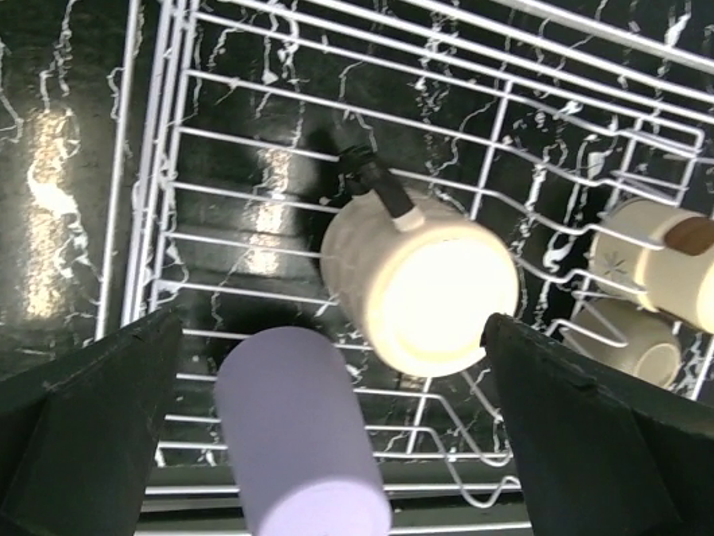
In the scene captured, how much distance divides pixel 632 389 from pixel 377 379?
0.30 m

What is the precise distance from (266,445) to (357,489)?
0.05 metres

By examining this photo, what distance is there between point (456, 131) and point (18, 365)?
1.027 feet

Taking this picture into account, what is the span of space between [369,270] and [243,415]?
103 mm

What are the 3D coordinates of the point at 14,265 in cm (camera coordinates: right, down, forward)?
(-19.7, -0.1, 29.4)

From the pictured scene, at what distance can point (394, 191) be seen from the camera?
0.25 m

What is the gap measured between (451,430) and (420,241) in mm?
233

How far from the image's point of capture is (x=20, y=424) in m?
0.07

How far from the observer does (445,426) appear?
1.378 feet

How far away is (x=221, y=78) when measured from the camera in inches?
11.55

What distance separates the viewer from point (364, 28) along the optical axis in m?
0.32

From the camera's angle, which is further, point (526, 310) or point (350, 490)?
point (526, 310)

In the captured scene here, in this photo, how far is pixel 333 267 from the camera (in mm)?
297

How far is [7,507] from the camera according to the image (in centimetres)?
7.0

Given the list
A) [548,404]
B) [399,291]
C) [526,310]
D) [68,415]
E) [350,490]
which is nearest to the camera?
[68,415]

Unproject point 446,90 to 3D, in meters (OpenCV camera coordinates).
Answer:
(0.059, -0.117, 0.343)

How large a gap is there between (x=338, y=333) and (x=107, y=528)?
27.0cm

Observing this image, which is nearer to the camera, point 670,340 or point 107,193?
point 107,193

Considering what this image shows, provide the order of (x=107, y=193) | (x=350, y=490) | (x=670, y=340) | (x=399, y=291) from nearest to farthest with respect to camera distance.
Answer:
(x=350, y=490) < (x=399, y=291) < (x=107, y=193) < (x=670, y=340)

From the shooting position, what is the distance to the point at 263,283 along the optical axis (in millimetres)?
342

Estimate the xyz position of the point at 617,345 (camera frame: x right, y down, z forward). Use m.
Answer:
(0.174, 0.052, 0.355)

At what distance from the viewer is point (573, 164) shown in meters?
0.39

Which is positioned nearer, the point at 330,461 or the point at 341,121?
the point at 330,461
